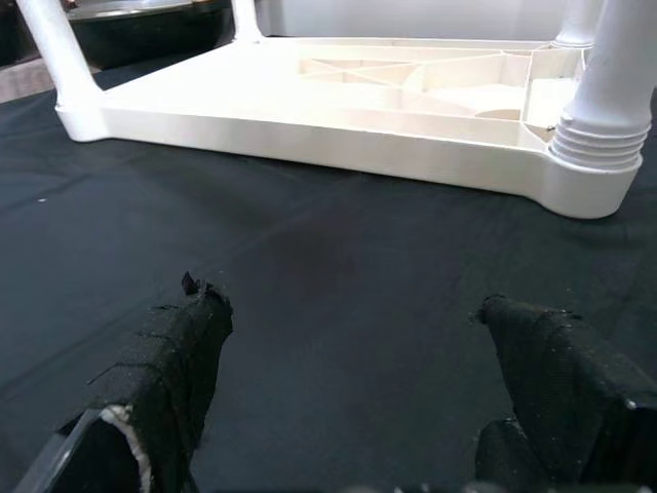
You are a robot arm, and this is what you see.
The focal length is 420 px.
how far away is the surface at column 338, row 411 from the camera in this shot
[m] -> Approximately 0.155 metres.
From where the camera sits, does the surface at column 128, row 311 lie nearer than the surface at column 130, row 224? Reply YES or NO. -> YES.
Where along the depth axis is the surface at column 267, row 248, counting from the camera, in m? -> Approximately 0.243 metres.
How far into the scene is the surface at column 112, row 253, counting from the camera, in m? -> Approximately 0.251 metres.
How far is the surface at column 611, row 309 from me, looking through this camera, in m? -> Approximately 0.185 metres.
